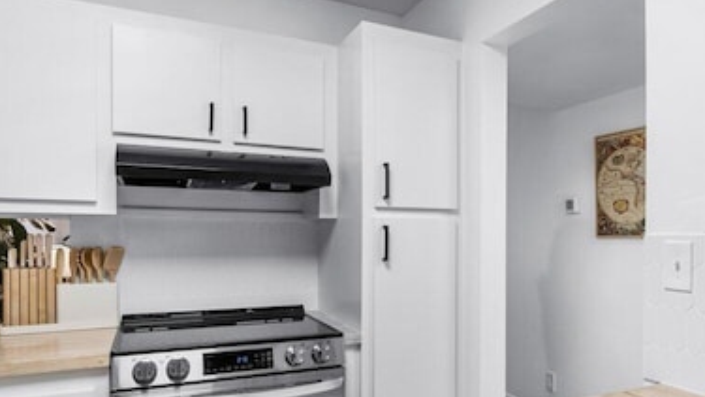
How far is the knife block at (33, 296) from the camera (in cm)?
204.7
